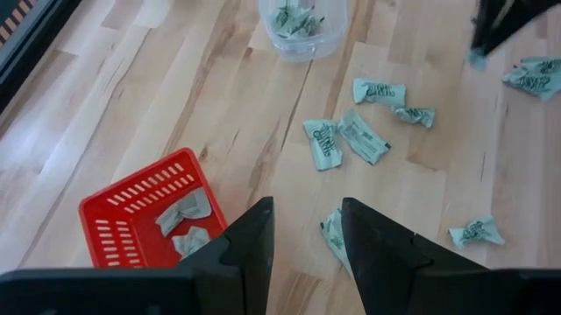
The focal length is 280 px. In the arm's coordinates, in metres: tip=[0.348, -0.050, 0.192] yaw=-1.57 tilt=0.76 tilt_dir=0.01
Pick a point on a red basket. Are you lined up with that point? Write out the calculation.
Red basket: pixel (114, 218)
Going straight down, the gripper lands at: (295, 253)
Offset right in the picture ≈ -0.180 m
Offset up in the picture ≈ 0.031 m
Picture right, in the arm's axes = (cos(yaw), sin(yaw)) = (cos(-1.57), sin(-1.57)) = (0.001, -1.000)
Picture up, in the arm's axes = (-sin(yaw), cos(yaw)) = (1.000, 0.001)
Move = offset right × picture right + offset up × picture up = -0.180 × (0.001, -1.000) + 0.031 × (1.000, 0.001) = (0.031, 0.180) m
Goal = tip + move = (0.348, -0.050) + (0.031, 0.180) = (0.379, 0.130) m
Distance to move = √(0.031² + 0.180²) = 0.183 m
Lined up (within 0.02 m)? 0.183 ≥ 0.02, so no
